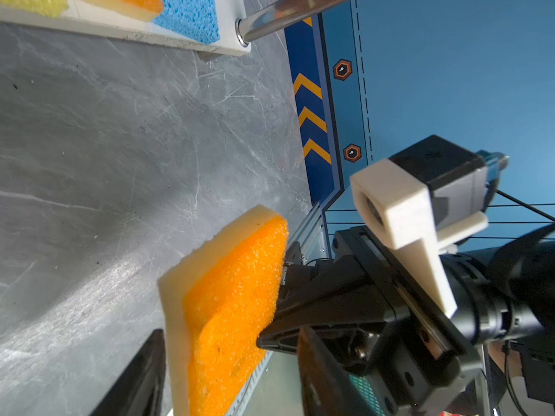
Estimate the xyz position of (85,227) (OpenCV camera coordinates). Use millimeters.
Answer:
(-163, 15, 197)

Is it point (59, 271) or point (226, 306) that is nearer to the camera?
point (226, 306)

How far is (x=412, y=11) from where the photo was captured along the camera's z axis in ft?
1.938

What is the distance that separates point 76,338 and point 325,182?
682mm

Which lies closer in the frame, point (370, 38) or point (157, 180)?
point (157, 180)

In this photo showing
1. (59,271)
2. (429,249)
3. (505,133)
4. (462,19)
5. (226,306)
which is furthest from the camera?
(505,133)

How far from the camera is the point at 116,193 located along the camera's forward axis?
0.729ft

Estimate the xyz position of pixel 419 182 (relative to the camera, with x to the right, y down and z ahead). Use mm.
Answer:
(60, -11, 125)

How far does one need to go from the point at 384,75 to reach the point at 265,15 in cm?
44.7

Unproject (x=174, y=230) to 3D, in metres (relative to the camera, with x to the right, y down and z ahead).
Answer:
(-0.121, 0.025, 0.289)

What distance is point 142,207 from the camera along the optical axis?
248 mm

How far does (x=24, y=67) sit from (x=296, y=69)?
2.083 ft

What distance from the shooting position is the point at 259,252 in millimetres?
126

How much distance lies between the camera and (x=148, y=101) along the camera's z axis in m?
0.256

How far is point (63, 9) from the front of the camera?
0.120 m

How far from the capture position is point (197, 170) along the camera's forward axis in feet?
1.067

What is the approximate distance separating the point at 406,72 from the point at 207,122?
512mm

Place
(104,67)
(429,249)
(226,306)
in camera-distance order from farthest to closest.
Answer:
(104,67) → (429,249) → (226,306)

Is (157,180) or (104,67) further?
(157,180)

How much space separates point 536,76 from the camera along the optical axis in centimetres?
58.3

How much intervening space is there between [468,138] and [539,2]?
9.20 inches

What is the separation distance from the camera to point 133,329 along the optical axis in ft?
0.783

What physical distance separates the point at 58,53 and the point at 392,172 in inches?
10.00
